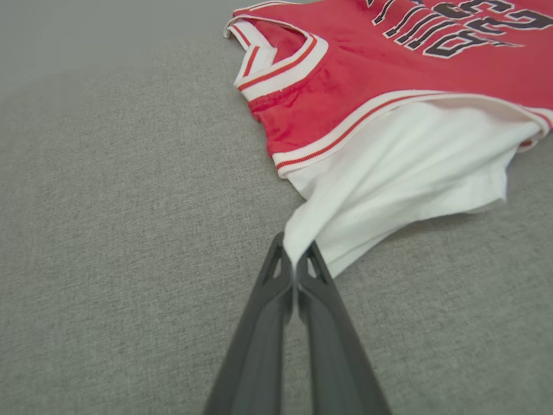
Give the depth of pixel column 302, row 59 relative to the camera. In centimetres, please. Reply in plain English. Pixel column 302, row 59 is at a depth of 20.7 centimetres.
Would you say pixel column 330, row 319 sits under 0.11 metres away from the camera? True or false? True
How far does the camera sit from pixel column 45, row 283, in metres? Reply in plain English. The camera is separated from pixel column 45, row 283 by 0.154 metres.
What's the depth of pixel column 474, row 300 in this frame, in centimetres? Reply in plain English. The camera sees pixel column 474, row 300 at a depth of 12.1 centimetres.
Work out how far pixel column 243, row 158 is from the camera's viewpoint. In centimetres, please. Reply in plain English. The depth of pixel column 243, row 158 is 18.0 centimetres.
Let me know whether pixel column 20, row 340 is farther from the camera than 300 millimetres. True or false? False
